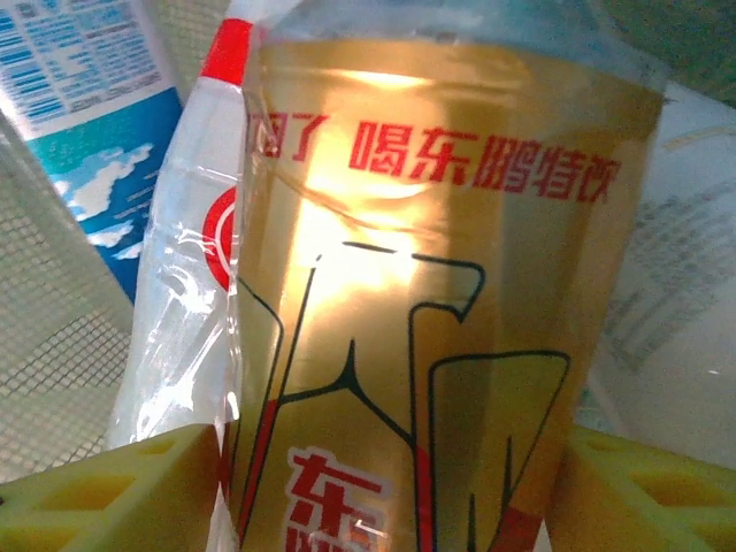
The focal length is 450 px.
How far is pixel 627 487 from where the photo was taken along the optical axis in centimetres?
6.5

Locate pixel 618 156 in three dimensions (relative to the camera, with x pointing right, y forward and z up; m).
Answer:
(0.036, 0.065, 0.018)

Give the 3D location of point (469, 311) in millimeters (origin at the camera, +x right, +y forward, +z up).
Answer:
(14, 64, -4)

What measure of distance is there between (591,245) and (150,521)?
0.253 ft

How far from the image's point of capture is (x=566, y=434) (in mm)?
75

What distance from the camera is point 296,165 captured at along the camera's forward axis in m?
0.067

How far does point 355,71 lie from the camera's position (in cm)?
6.1

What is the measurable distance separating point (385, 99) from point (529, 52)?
0.064 ft

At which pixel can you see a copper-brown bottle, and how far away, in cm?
[438, 286], 6.4 cm

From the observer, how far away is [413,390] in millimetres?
66

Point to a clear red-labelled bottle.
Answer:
(185, 299)

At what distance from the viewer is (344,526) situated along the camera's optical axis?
2.78 inches

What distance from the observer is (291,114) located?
0.067 meters

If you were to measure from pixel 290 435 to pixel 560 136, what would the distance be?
2.36 inches

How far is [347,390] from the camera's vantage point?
0.068 meters

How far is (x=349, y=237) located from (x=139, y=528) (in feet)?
0.166
